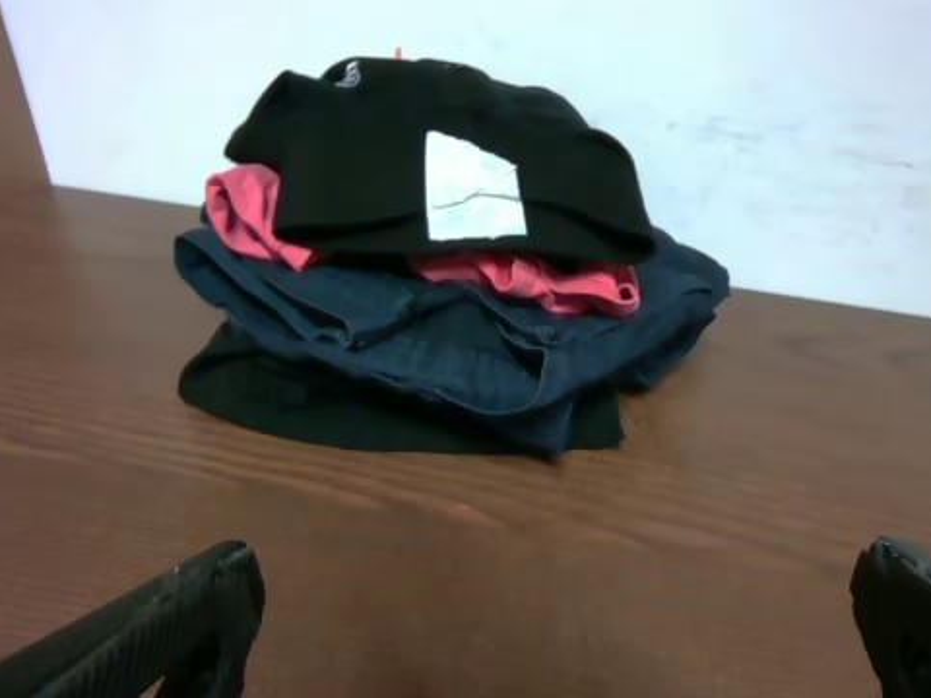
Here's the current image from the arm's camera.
gripper pushed 60 cm where it points... still short of the small white logo seen at (x=352, y=78)? Write 1 for yes and 0 for no.
0
What's the left-right and up-down distance between where the gripper is pointing and the small white logo seen at (x=352, y=78) in centimeters? A rough figure will do. Use a full sentence.
Before approaching the small white logo seen at (x=352, y=78), the arm must first move 12 cm left and 5 cm up.
